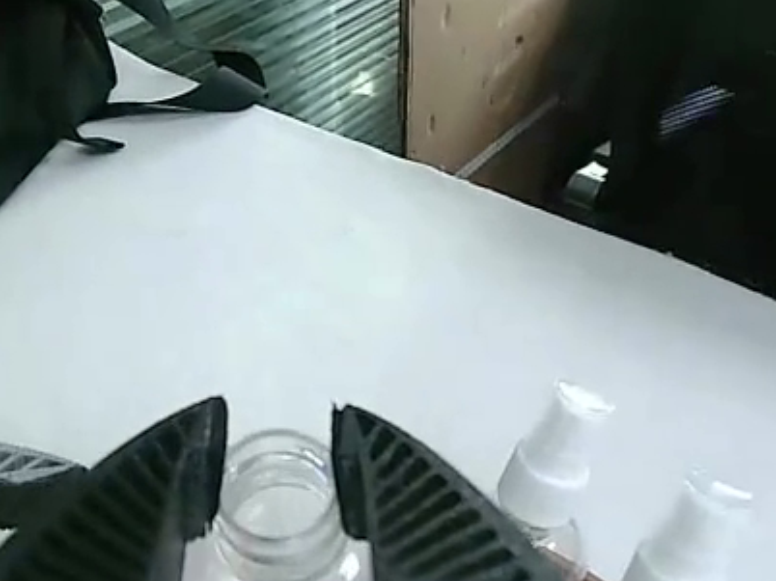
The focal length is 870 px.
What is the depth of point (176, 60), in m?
0.751
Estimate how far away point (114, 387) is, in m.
0.464
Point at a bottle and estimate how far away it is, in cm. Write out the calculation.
Location: (543, 483)
Endpoints: (502, 473), (586, 487)
Apparent size = sqrt((586 - 502)**2 + (487 - 473)**2) = 85 px
Actual size ~ 2.5 cm
Distance from the camera = focal length * actual size / apparent size = 870 * 2.5 / 85 = 25.6 cm
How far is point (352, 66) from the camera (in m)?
1.128
